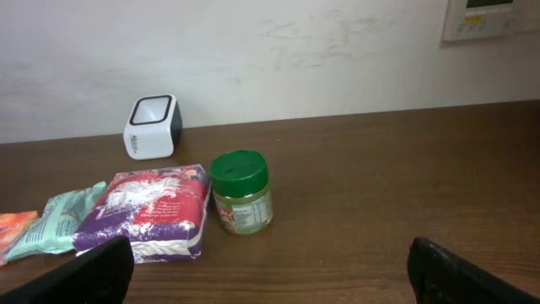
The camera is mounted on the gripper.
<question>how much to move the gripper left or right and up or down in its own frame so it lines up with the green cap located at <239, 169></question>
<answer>left: 0.033 m, down: 0.075 m</answer>
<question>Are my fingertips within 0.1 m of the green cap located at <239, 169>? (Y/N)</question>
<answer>N</answer>
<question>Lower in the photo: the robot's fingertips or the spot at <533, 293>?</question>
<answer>the spot at <533, 293></answer>
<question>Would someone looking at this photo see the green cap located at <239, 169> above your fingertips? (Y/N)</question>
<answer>Y</answer>
